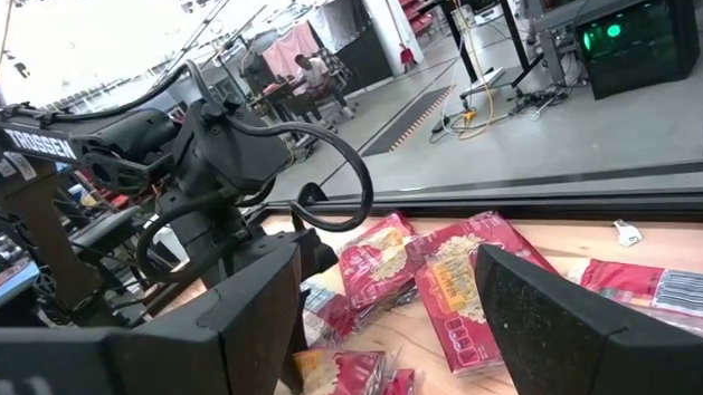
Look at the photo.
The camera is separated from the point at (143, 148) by 29.5 cm.
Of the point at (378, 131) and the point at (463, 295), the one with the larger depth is the point at (378, 131).
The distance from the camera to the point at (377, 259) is 41.9 cm.
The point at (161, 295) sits 71.9 cm from the camera.
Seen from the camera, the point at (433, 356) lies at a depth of 27.9 cm.
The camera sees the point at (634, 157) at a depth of 168.6 cm.
